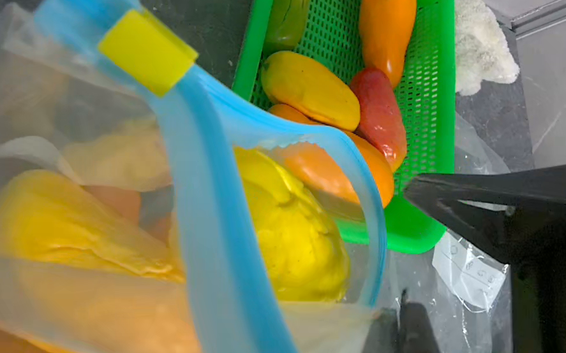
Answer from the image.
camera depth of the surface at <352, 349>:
8.6 cm
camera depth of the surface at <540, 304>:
16.6 cm
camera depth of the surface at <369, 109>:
46.5 cm
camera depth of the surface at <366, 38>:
50.6 cm
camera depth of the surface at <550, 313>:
16.3 cm
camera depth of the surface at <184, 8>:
42.5 cm
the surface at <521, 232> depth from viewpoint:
17.6 cm
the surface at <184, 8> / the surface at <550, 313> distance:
38.6 cm
